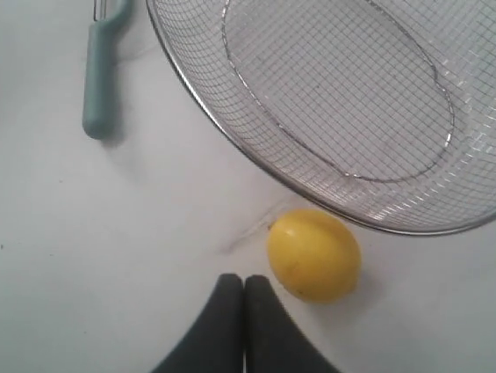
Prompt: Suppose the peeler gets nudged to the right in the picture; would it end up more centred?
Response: yes

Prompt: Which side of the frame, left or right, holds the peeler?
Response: left

